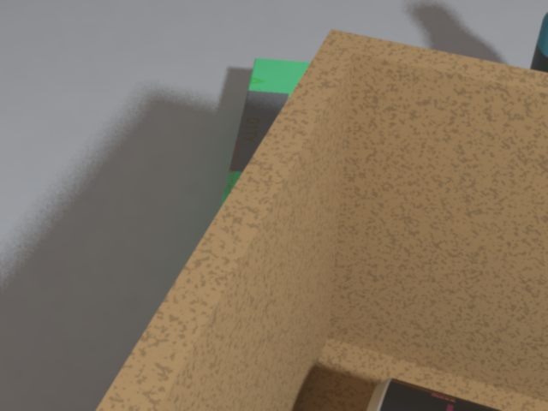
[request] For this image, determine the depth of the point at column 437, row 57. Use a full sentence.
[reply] The point at column 437, row 57 has a depth from the camera of 329 mm.
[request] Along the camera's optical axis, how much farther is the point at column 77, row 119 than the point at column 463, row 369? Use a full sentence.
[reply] Along the optical axis, the point at column 77, row 119 lies beyond the point at column 463, row 369 by 159 mm.
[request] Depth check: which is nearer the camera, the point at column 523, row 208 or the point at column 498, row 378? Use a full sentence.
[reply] Between the point at column 498, row 378 and the point at column 523, row 208, the nearer to the camera turns out to be the point at column 523, row 208.
